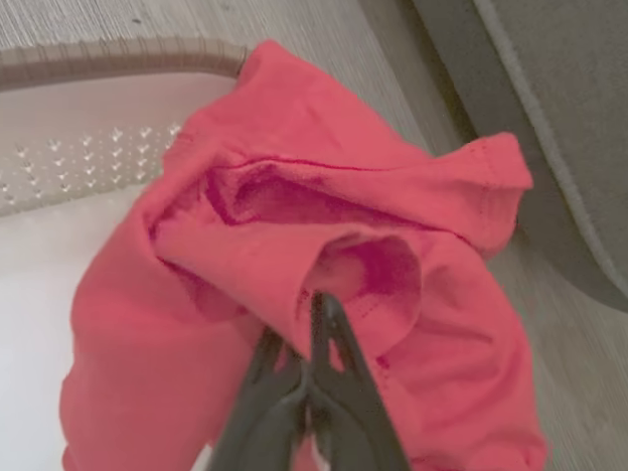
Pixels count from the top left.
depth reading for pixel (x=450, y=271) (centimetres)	16.0
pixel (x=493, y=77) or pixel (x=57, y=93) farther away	pixel (x=493, y=77)
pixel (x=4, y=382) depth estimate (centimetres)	23.3
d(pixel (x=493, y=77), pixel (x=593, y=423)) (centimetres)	34.1
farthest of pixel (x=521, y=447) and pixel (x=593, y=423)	pixel (x=593, y=423)
